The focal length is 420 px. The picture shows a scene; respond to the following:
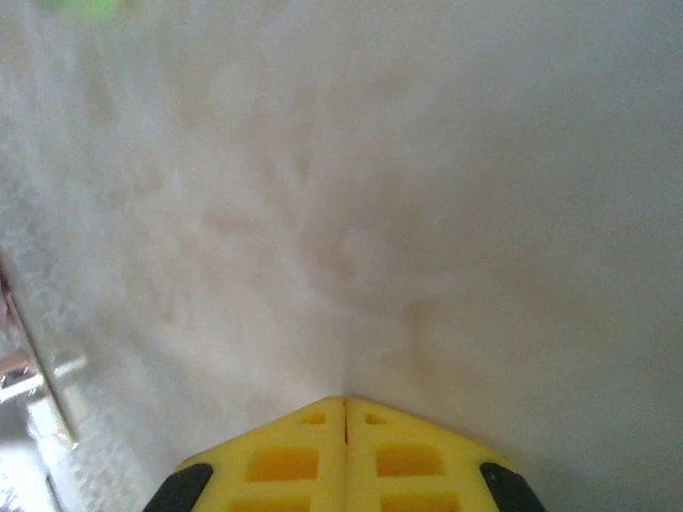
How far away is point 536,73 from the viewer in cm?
5.1

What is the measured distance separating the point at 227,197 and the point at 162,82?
0.112 feet

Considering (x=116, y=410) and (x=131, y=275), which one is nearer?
(x=131, y=275)

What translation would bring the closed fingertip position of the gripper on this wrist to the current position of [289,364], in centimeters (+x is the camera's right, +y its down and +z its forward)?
(-1.4, -1.0, 1.1)

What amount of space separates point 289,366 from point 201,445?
82 millimetres

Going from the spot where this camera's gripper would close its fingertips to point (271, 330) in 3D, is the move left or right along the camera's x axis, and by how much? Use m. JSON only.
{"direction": "left", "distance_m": 0.018}

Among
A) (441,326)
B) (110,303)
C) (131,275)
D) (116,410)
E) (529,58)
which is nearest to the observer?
(529,58)

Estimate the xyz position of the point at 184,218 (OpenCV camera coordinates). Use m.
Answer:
(-0.044, -0.012, 0.117)

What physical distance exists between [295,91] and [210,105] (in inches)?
1.08

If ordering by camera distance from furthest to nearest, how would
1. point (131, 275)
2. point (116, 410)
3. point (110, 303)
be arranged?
point (116, 410) > point (110, 303) > point (131, 275)

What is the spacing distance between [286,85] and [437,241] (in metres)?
0.040

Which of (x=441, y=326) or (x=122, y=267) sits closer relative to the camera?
(x=441, y=326)

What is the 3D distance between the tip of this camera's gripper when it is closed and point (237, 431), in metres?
0.058

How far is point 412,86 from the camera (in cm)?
6.2

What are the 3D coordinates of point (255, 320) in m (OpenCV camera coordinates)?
(-0.022, 0.015, 0.108)

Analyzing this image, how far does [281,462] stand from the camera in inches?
2.82

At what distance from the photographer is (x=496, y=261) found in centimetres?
6.1

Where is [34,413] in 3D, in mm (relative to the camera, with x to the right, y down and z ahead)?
(-249, 124, 336)

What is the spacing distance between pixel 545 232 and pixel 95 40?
0.131 metres

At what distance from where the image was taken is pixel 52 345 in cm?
28.6

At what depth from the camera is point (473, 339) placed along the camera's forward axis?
68mm

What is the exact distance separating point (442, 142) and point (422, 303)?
27 mm

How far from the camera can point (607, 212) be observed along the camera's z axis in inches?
1.98

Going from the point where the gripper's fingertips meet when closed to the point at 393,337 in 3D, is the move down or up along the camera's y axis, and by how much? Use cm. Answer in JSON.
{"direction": "up", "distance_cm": 2.1}

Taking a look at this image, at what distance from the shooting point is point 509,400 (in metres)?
0.067

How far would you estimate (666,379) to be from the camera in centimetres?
5.1

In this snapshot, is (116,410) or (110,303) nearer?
(110,303)
